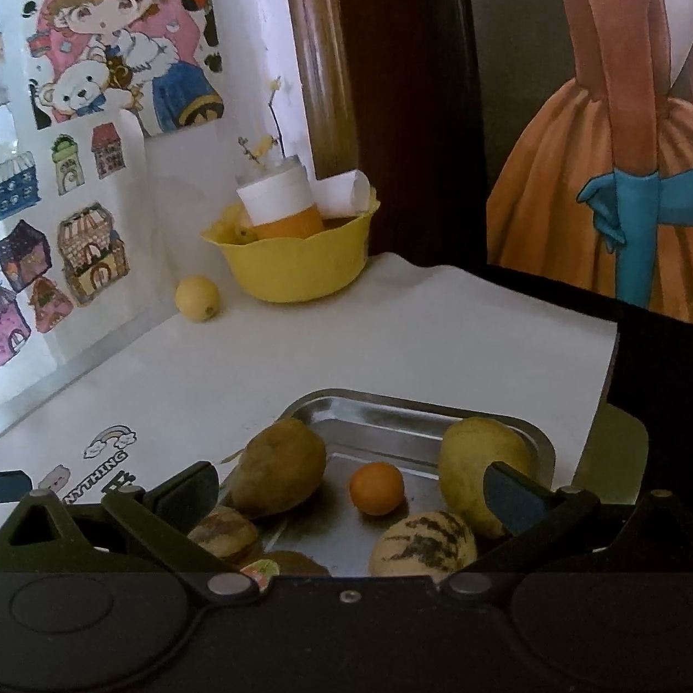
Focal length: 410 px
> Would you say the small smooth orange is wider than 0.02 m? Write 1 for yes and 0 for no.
1
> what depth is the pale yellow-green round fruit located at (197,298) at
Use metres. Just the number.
0.465
